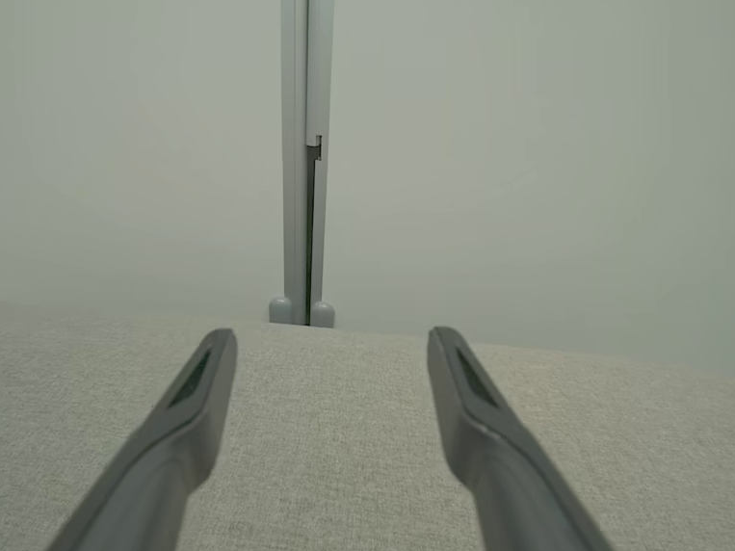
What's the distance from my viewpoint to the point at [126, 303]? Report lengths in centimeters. The point at [126, 303] sits about 80.6 centimeters away.
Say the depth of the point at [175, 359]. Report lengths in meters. The point at [175, 359] sits about 0.361 meters away.
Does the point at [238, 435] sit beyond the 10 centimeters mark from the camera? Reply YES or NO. YES
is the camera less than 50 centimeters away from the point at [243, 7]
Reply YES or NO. NO
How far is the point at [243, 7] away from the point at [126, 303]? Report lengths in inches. My estimate is 20.2 inches.
